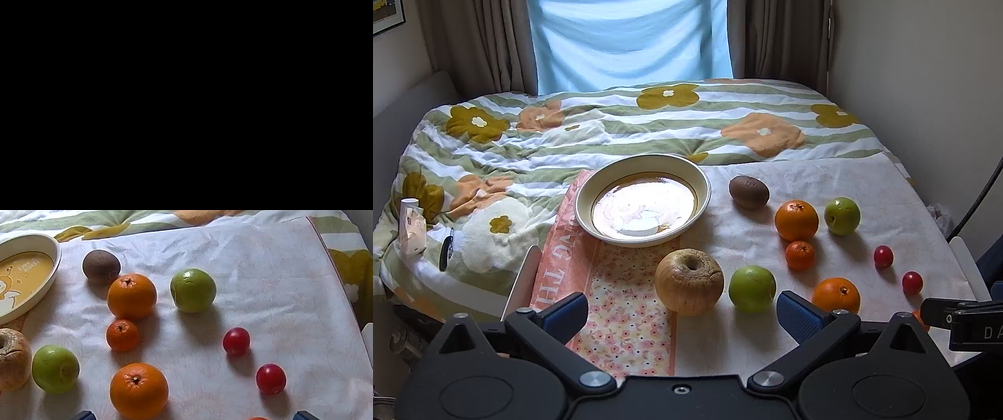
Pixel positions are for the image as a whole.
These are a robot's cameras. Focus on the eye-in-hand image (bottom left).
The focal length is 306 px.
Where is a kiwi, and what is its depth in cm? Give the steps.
Location: (100, 265)
Opposite edges: (88, 280), (113, 254)
Span in the image = √((113 − 88)² + (280 − 254)²) = 36 px
Real span ≈ 5.0 cm
Distance = focal length × real span / span in the image = 306 × 5.0 / 36 = 42.5 cm
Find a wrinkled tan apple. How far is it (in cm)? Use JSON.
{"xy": [3, 358], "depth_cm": 28.0}
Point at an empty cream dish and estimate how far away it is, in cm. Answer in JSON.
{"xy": [53, 248], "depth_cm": 42.9}
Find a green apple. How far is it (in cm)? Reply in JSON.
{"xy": [55, 368], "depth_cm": 29.1}
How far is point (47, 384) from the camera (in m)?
0.291
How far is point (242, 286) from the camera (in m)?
0.407
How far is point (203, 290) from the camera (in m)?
0.352
